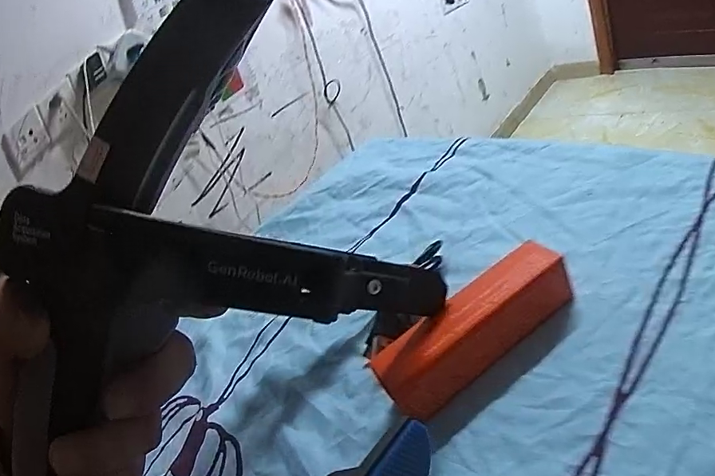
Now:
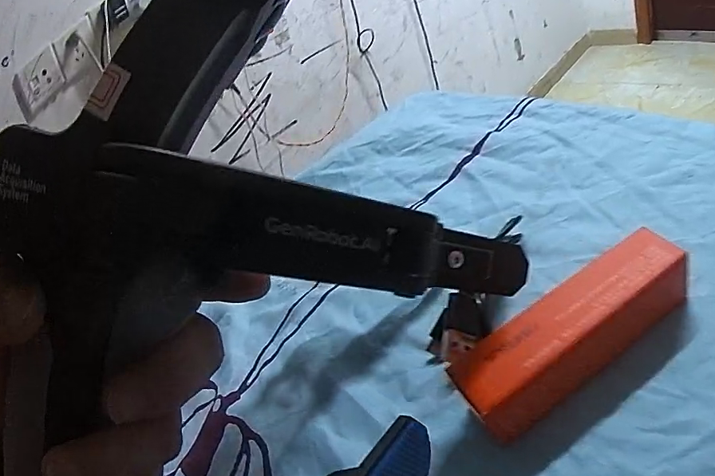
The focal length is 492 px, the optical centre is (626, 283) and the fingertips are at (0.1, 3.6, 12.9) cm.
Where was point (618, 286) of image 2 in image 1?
[502, 288]
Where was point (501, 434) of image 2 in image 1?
[412, 414]
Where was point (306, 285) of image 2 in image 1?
[261, 315]
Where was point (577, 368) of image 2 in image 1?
[474, 359]
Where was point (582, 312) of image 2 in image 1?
[472, 311]
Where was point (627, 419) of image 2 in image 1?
[515, 399]
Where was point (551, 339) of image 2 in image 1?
[446, 333]
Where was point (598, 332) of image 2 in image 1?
[483, 326]
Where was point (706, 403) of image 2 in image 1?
[581, 382]
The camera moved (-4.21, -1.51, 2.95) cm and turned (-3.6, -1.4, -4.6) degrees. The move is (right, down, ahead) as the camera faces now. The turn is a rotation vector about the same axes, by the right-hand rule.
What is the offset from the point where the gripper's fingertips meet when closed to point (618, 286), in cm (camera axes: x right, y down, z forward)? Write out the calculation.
Same point in image 1: (502, 288)
Lens distortion: small
With the camera's turn undone = (502, 288) rotated by (3.6, 1.4, 4.6) degrees = (516, 248)
Parallax in x = 516 - 618 = -102 px
Pixels from centre = 516 - 626 = -110 px
Depth = (focal length × move right - pixels from centre × move ahead) / parallax = (492 × (-4.21) - (-110) × 2.95) / (-102) = (-2071.32 - (-324.5)) / (-102) = -1746.82 / (-102) = 17.1 cm
Right of the camera = (x - centre x) × depth / focal length = (618 - 626) × 17.1 / 492 = -0.3 cm
Down from the camera = (y - centre y) × depth / focal length = (286 - 283) × 17.1 / 492 = 0.1 cm
From the fingertips = (right, down, depth) - fingertips = (-0.3, 0.1, 17.1) - (0.1, 3.6, 12.9) = (-0.4, -3.5, 4.2) cm
Would the fingertips close on that exact spot? no
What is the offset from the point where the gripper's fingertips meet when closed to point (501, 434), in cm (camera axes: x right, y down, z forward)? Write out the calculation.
Same point in image 1: (412, 414)
Lens distortion: too large to triangulate
Estimated depth ≈ 14.9 cm
Right of the camera ≈ -4.0 cm
Down from the camera ≈ 4.8 cm
From the fingertips = (right, down, depth) - fingertips = (-4.0, 4.8, 14.9) - (0.1, 3.6, 12.9) = (-4.1, 1.2, 2.0) cm
Would the fingertips close on that exact spot? no
